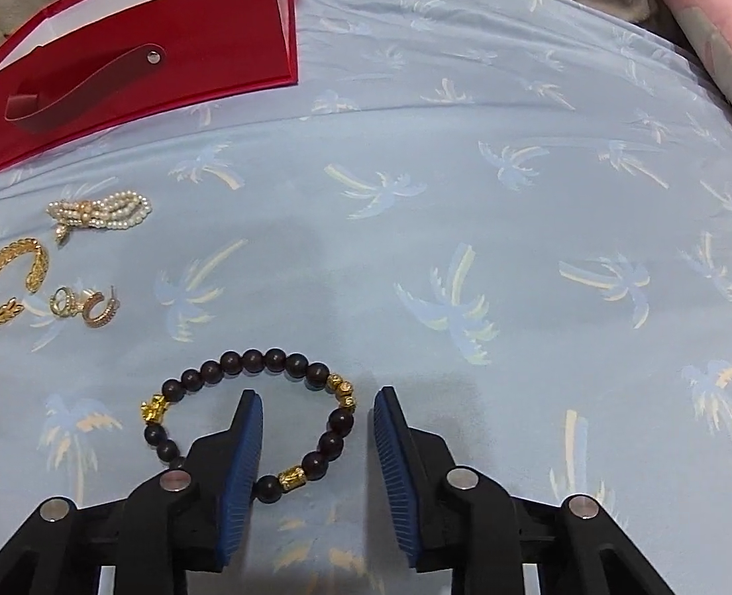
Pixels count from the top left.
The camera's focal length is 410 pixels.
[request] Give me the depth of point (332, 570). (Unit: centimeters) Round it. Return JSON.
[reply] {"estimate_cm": 10}
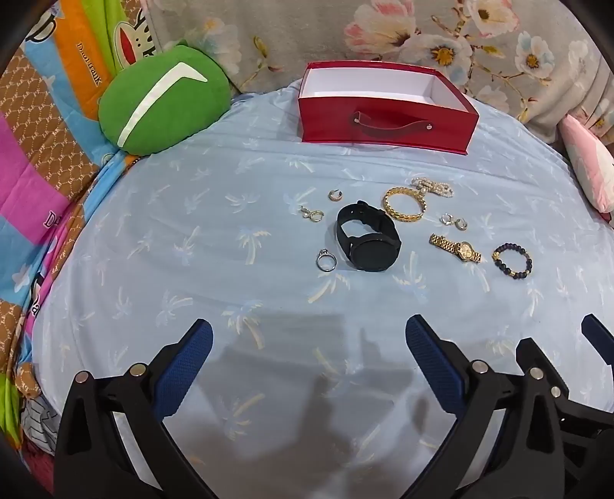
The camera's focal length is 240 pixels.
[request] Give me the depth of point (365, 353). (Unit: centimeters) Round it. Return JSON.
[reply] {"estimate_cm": 19}
